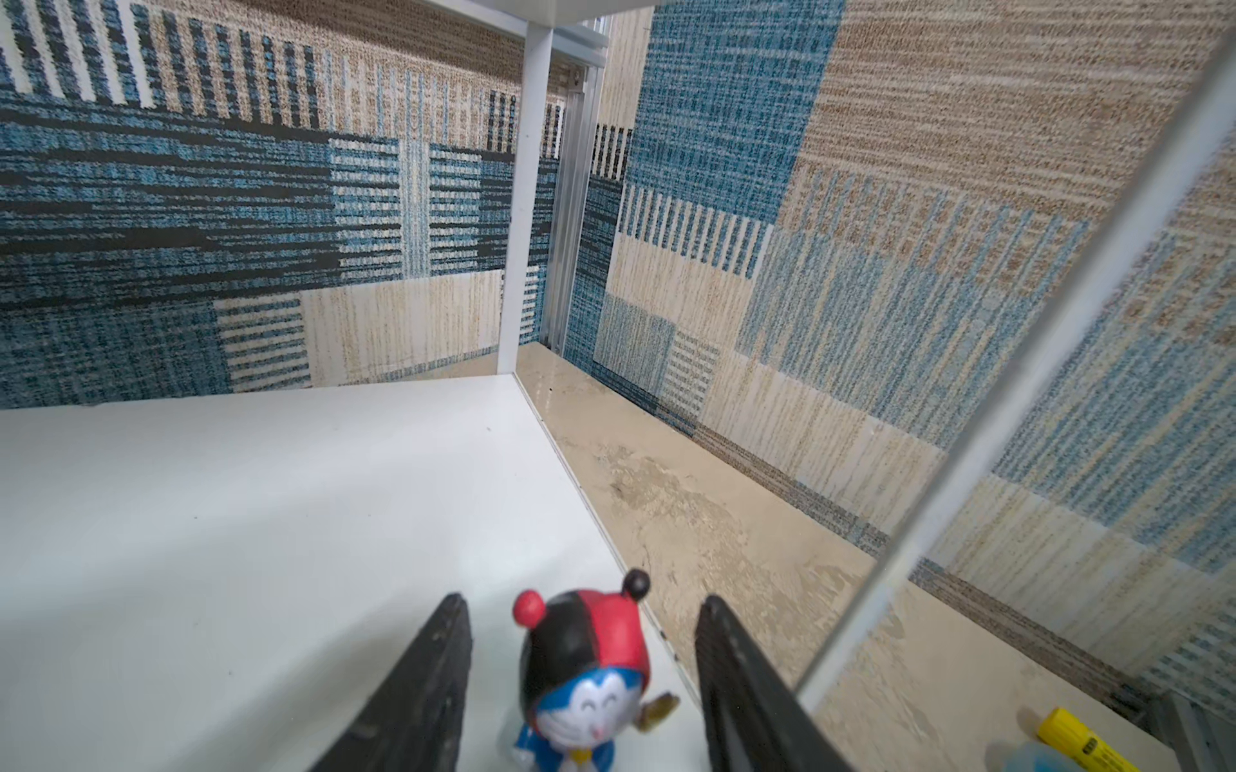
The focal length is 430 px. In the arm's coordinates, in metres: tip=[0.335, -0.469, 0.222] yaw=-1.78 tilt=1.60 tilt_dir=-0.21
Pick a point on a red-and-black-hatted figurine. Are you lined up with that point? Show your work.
Red-and-black-hatted figurine: at (578, 668)
Spot straight below the gripper: (590, 622)
Gap right in the image ≈ -0.004 m
Gap up in the image ≈ -0.011 m
Image right, in the arm's axes = (cos(yaw), sin(yaw)) = (cos(-1.78), sin(-1.78)) = (-0.208, -0.978)
Image up, in the arm's axes = (-sin(yaw), cos(yaw)) = (0.978, -0.208)
Move = gap right × image right + gap up × image up = -0.004 × (-0.208, -0.978) + (-0.011) × (0.978, -0.208) = (-0.010, 0.006) m
Target = tip + move = (0.335, -0.469) + (-0.010, 0.006) = (0.325, -0.463) m
Distance to move = √((-0.010)² + 0.006²) = 0.012 m
Lined up (within 0.02 m)? 0.012 < 0.02, so yes
